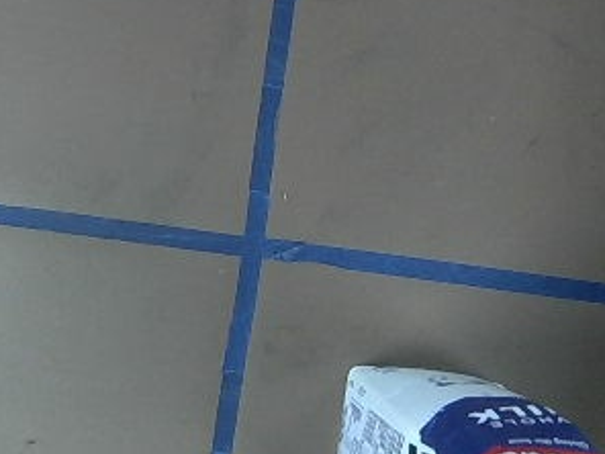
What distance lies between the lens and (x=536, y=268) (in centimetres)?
46.7

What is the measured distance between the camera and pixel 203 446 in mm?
459

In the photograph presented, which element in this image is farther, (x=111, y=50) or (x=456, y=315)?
(x=456, y=315)

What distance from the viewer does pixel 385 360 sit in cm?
46.4

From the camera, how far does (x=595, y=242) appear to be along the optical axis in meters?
0.469

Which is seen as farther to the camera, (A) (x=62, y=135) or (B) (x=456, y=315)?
(B) (x=456, y=315)

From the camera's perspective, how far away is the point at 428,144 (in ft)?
1.496

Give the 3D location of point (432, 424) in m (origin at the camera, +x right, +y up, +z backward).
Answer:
(0.047, -0.072, -0.356)

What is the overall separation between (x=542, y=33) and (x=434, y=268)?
0.120m

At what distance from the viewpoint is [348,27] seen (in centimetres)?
44.7

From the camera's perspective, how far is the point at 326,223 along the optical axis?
1.491 feet

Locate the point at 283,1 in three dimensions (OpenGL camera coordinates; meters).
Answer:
(-0.009, 0.105, -0.442)

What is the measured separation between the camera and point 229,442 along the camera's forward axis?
1.510 feet

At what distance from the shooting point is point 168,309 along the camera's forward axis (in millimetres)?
451

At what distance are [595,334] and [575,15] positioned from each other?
5.92 inches

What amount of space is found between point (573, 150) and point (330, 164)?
11.4 cm

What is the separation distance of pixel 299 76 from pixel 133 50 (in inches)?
3.08

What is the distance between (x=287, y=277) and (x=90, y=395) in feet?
0.363

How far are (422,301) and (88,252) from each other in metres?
0.160

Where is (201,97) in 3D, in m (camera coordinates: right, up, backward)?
(-0.047, 0.061, -0.443)
